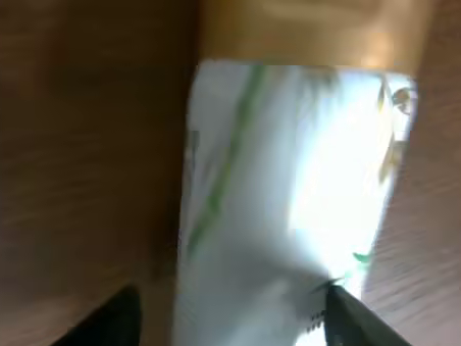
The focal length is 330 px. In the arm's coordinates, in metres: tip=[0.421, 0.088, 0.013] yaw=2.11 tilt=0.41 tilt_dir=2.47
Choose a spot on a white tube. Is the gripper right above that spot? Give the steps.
White tube: pixel (291, 205)
Going straight down, the gripper lands at: (226, 304)
Error right in the picture ≈ 0.012 m
Error up in the picture ≈ 0.032 m
Picture right, in the arm's axes = (cos(yaw), sin(yaw)) = (cos(2.11), sin(2.11)) = (-0.513, 0.858)
Picture up, in the arm's axes = (-sin(yaw), cos(yaw)) = (-0.858, -0.513)
Move = error right × picture right + error up × picture up = 0.012 × (-0.513, 0.858) + 0.032 × (-0.858, -0.513) = (-0.034, -0.006) m
New position = tip + move = (0.421, 0.088) + (-0.034, -0.006) = (0.387, 0.082) m
Length of the move = √((-0.034)² + (-0.006)²) = 0.035 m
Lined up (within 0.02 m)? 0.035 ≥ 0.02, so no
